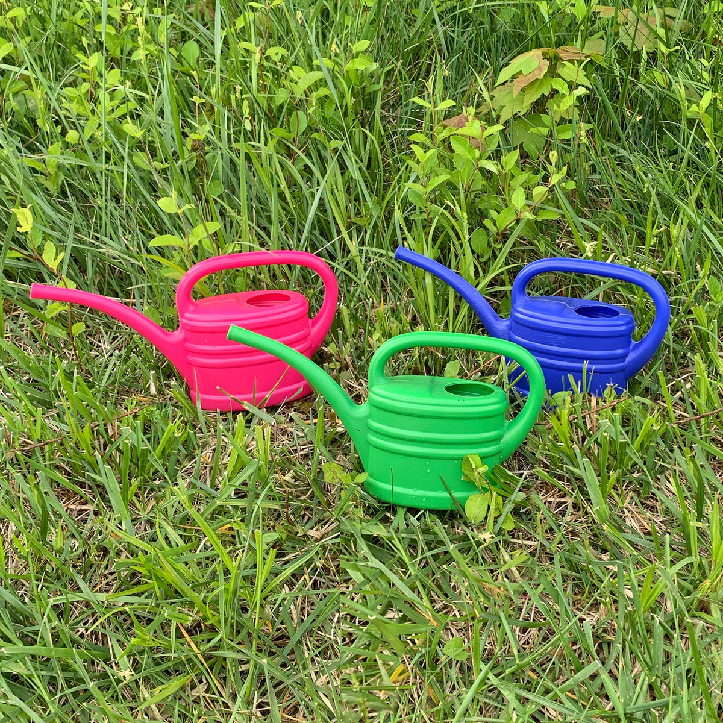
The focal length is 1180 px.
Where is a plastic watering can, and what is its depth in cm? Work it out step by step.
Location: (422, 417)
Endpoints: (228, 337), (523, 438)
Size in pixels = √((523 − 228)² + (438 − 337)²) = 312 px
Actual size ≈ 31.7 cm
Distance = focal length × actual size ÷ size in pixels = 1180 × 31.7 ÷ 312 = 119.9 cm
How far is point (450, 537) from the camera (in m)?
1.199
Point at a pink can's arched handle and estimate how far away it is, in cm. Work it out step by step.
Location: (267, 261)
Endpoints: (187, 271), (337, 291)
Size in pixels = √((337 − 187)² + (291 − 271)²) = 151 px
Actual size ≈ 17.1 cm
Distance = focal length × actual size ÷ size in pixels = 1180 × 17.1 ÷ 151 = 133.6 cm
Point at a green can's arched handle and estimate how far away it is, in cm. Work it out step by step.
Location: (478, 346)
Endpoints: (391, 338), (542, 400)
Size in pixels = √((542 − 391)² + (400 − 338)²) = 163 px
Actual size ≈ 16.3 cm
Distance = focal length × actual size ÷ size in pixels = 1180 × 16.3 ÷ 163 = 118.0 cm
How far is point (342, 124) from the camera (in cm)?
152.8
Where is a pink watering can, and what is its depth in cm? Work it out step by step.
Location: (210, 326)
Endpoints: (30, 296), (323, 337)
Size in pixels = √((323 − 30)² + (337 − 296)²) = 296 px
Actual size ≈ 33.6 cm
Distance = focal length × actual size ÷ size in pixels = 1180 × 33.6 ÷ 296 = 133.9 cm
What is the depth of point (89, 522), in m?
1.235
